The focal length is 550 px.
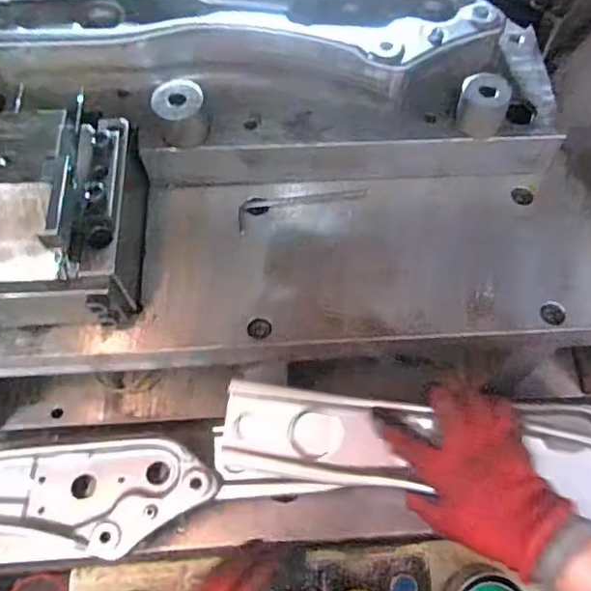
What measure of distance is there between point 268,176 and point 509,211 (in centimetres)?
22.0

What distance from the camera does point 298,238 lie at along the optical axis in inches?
19.14

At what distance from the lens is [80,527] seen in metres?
0.554

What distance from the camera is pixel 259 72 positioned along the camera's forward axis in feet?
1.678

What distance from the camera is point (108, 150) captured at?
0.436 meters

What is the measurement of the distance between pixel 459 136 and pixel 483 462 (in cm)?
27.1

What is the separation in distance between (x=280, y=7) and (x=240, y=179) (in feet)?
0.534

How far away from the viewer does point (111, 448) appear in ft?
1.924

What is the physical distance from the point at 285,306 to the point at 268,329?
0.99 inches

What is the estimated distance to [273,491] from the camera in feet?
1.874

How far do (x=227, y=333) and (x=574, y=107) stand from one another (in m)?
0.412

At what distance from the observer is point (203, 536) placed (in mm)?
585

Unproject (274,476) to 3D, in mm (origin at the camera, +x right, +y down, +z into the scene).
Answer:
(-20, 191, 569)

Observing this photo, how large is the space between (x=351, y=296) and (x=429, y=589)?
349 mm

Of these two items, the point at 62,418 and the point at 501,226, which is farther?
the point at 62,418

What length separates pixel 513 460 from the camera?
41.4 centimetres

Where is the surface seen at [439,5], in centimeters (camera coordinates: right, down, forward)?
(13.1, -25.8, 51.0)

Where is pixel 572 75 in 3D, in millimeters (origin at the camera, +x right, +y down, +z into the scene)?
(292, -228, 583)

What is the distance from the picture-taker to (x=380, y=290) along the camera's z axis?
46.2 centimetres

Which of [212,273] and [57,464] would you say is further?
[57,464]
